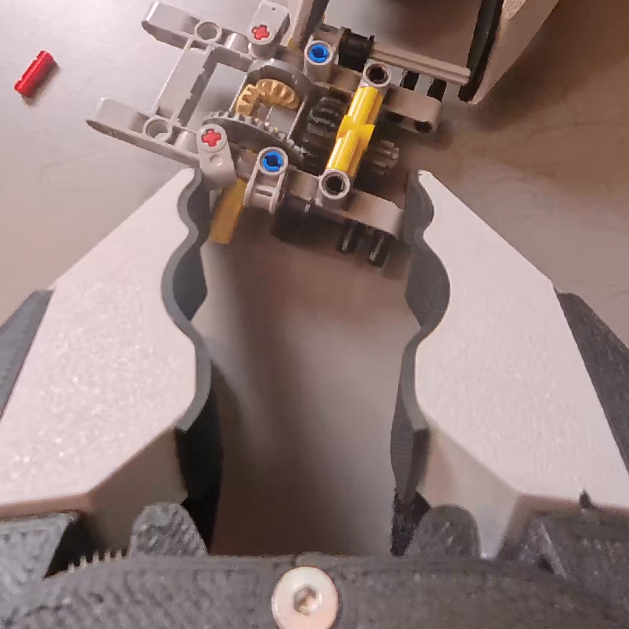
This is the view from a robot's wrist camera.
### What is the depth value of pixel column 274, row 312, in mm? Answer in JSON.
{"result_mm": 150}

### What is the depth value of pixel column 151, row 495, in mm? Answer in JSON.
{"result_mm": 72}

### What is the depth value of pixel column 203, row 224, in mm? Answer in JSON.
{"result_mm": 125}

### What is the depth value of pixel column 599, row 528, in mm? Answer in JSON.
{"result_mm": 66}

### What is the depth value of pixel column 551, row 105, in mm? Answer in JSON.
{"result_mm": 153}

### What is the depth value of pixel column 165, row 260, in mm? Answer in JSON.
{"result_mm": 99}

